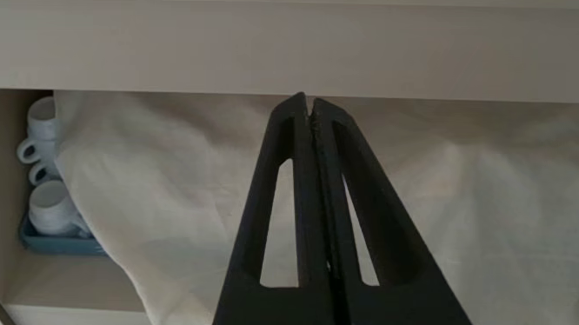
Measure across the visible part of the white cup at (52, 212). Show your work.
Real size: about 7.5 cm
Endpoints: (38, 186), (64, 233)
Size in the image = sqrt((64 - 38)^2 + (233 - 186)^2) = 54 px
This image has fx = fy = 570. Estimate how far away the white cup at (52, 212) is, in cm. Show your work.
Distance from the camera = focal length * real size / size in the image = 570 * 7.5 / 54 = 79.2 cm
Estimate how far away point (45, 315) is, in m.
0.771
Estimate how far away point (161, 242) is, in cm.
73.6
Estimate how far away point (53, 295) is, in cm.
76.7
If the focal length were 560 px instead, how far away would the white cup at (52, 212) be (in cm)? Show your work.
Distance from the camera = focal length * real size / size in the image = 560 * 7.5 / 54 = 77.8 cm
